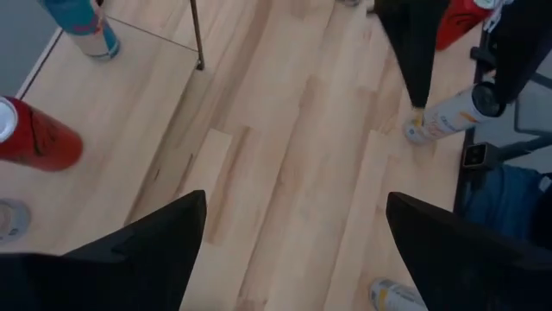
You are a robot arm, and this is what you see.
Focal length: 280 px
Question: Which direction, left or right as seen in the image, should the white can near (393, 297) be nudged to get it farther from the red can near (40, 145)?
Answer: right

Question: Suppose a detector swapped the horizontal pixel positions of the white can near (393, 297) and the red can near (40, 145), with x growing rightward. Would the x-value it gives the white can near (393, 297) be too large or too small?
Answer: too small

